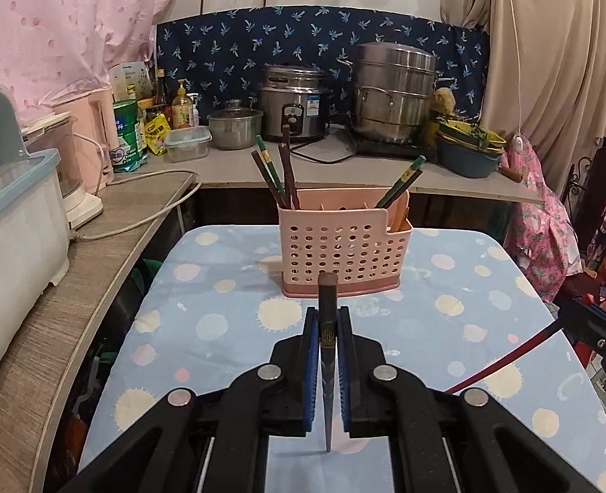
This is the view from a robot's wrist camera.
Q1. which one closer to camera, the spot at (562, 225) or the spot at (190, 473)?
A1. the spot at (190, 473)

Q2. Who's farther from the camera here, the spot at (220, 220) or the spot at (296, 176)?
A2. the spot at (220, 220)

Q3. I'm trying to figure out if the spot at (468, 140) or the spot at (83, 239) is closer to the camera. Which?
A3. the spot at (83, 239)

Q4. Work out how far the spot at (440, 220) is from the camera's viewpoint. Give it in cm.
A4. 90.8 cm

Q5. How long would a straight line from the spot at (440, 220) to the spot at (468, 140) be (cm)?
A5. 29.3 cm

